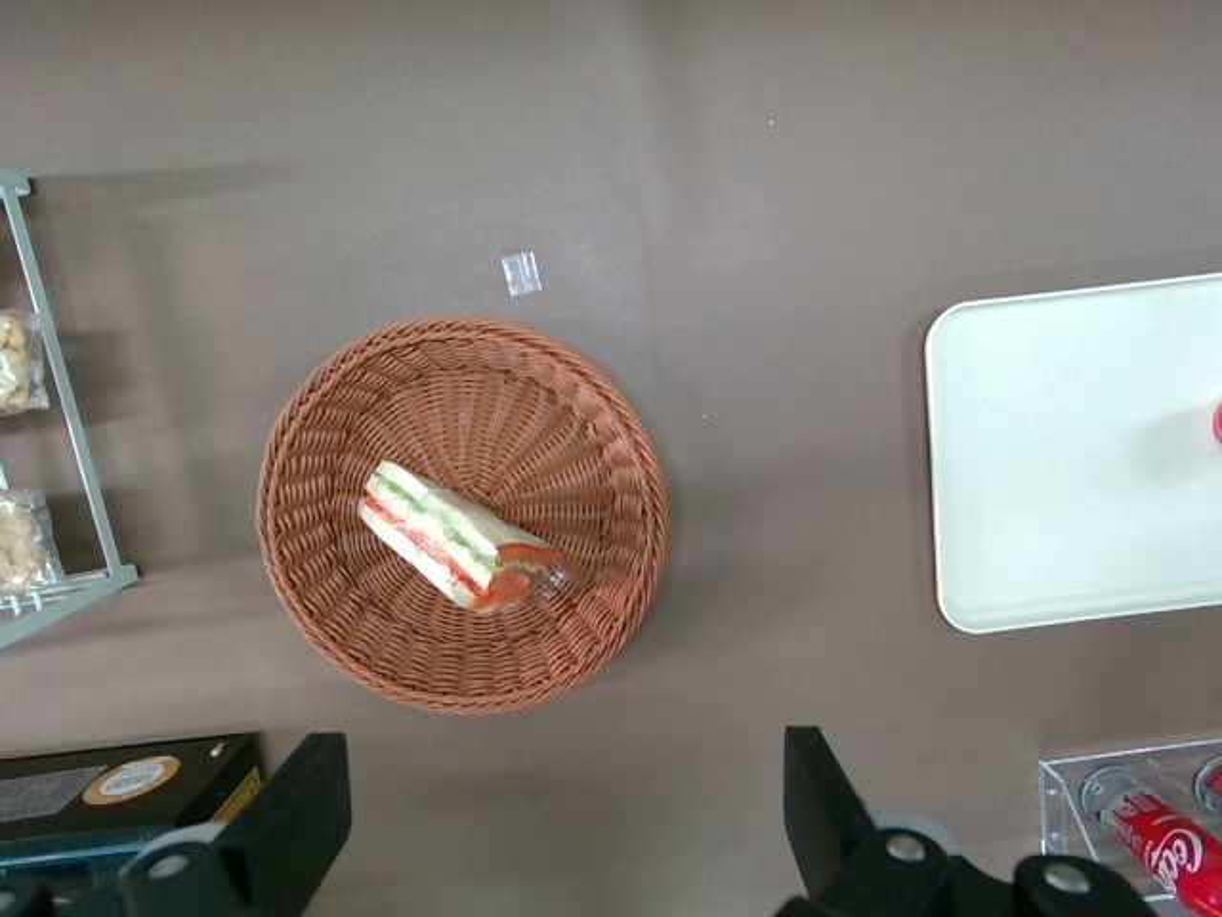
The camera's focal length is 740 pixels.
Operator: how wide the round reddish-brown wicker basket is? Measure in mm.
Robot: 296 mm.
Operator: What's the depth to the round reddish-brown wicker basket? Measure in mm.
Robot: 528 mm.
Operator: The sandwich or the cream tray, which one's closer?
Robot: The sandwich.
